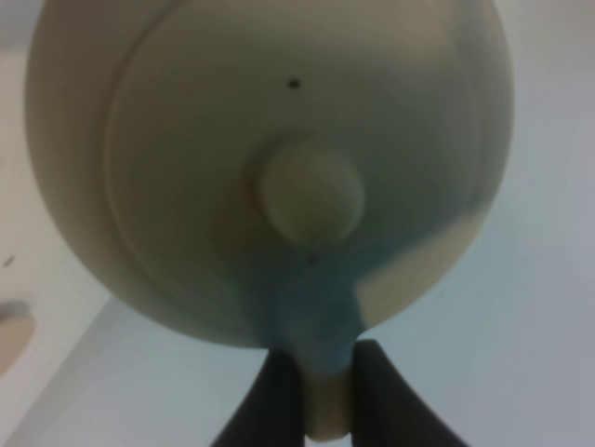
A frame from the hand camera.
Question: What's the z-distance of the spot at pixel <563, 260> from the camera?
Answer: Somewhere near 437 millimetres.

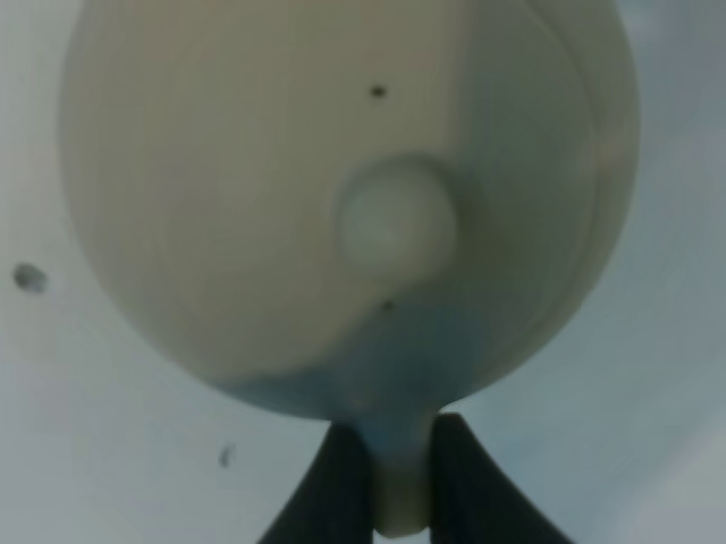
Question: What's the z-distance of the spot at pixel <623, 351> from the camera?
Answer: Somewhere near 221 millimetres.

